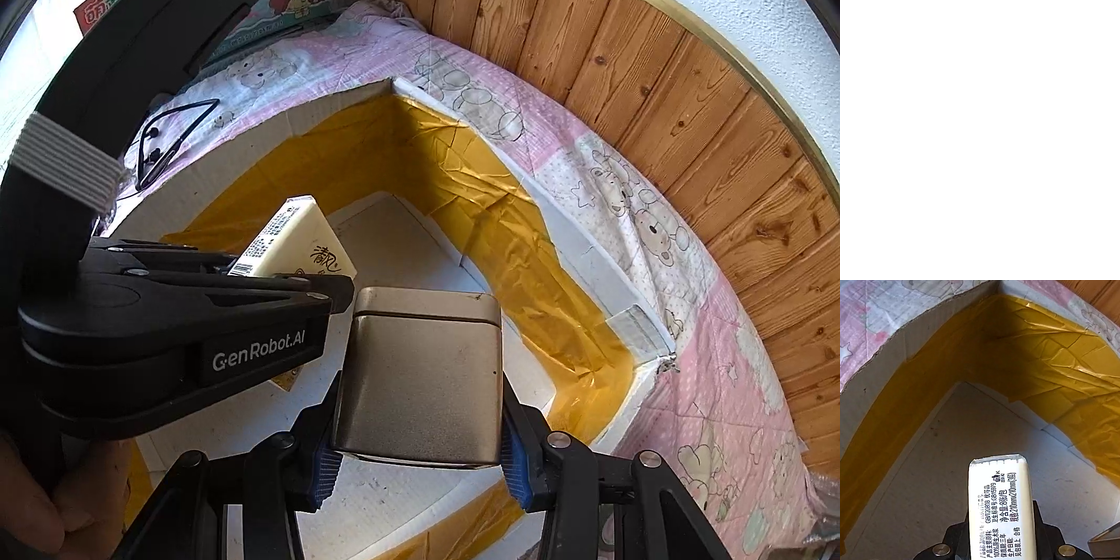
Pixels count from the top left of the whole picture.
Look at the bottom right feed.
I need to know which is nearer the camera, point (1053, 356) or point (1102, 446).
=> point (1053, 356)
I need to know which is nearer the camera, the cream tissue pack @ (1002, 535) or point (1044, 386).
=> the cream tissue pack @ (1002, 535)
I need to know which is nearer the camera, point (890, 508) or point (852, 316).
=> point (890, 508)
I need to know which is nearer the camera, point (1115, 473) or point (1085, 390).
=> point (1085, 390)
